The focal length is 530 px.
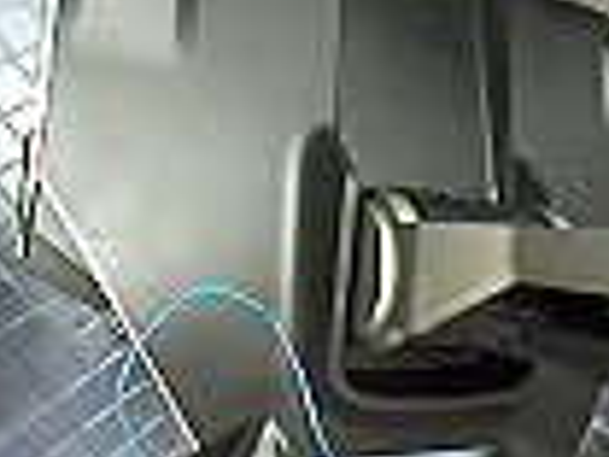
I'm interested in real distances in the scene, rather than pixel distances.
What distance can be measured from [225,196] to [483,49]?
34.0 cm

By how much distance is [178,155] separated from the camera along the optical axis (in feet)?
1.31

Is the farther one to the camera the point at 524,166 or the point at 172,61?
the point at 524,166

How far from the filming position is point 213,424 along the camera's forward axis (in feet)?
1.27

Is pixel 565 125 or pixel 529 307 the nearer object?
pixel 529 307

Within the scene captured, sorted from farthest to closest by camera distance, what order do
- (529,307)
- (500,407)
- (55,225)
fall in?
(500,407) → (55,225) → (529,307)

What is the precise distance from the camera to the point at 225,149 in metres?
0.41

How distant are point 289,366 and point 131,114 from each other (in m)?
0.23

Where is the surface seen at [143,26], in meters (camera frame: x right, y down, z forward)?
(-0.121, -0.152, 0.402)

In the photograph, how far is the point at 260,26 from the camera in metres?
0.43

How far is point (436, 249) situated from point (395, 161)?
0.20 metres

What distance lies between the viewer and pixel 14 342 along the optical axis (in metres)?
0.65

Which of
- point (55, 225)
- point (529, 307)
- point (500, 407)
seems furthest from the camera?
point (500, 407)

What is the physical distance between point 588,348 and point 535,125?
1.119 ft

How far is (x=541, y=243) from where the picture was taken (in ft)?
0.86

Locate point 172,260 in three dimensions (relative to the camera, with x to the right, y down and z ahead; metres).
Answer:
(-0.097, 0.024, 0.390)

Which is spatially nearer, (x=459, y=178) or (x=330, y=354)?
(x=330, y=354)

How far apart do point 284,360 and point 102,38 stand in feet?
0.91

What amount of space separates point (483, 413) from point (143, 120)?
1.261ft

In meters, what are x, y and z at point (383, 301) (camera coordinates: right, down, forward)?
(0.054, 0.050, 0.357)

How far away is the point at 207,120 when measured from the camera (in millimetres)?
411

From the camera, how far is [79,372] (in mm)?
668

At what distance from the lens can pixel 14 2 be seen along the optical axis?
639mm
